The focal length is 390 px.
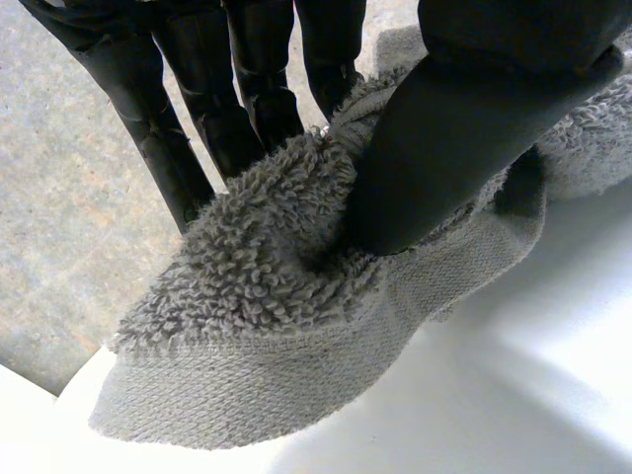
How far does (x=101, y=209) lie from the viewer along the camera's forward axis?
61.0 cm

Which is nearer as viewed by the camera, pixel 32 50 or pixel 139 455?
pixel 139 455

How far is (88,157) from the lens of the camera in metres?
0.59

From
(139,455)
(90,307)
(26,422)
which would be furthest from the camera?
(90,307)

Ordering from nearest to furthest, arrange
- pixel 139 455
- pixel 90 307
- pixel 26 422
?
pixel 139 455 < pixel 26 422 < pixel 90 307

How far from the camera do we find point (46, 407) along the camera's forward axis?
577mm

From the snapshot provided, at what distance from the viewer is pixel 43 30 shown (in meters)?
0.54

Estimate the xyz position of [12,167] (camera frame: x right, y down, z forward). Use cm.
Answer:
(-44.1, -10.6, 55.6)

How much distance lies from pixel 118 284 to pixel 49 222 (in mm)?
138

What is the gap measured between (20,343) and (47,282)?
0.10 meters

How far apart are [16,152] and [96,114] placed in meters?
0.12

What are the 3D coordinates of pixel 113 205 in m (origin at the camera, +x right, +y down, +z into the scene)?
(-0.325, -0.055, 0.615)

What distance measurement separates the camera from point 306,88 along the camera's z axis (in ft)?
2.32

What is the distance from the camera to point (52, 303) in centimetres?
60.8

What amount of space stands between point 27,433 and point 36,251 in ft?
0.83

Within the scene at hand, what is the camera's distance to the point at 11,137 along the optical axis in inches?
21.62

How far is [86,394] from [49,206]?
28.2 centimetres

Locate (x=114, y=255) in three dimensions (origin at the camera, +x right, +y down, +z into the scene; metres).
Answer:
(-0.331, 0.024, 0.629)

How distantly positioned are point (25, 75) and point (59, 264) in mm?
277

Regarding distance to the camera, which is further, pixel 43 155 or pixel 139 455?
pixel 43 155

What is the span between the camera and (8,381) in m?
0.57

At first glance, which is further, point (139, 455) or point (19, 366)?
point (19, 366)

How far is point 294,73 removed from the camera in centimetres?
69.5
